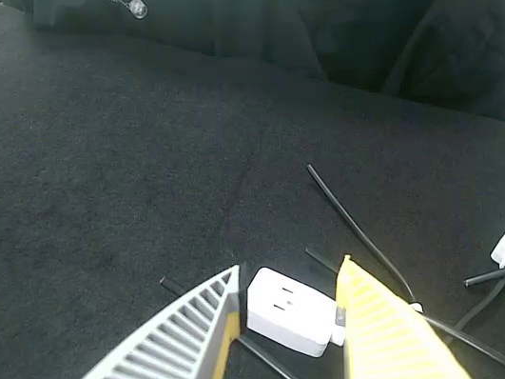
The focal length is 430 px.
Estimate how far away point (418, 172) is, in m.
0.348
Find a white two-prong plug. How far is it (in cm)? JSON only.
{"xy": [289, 311], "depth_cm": 22.4}
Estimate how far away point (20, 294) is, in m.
0.232
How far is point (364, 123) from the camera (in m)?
0.390
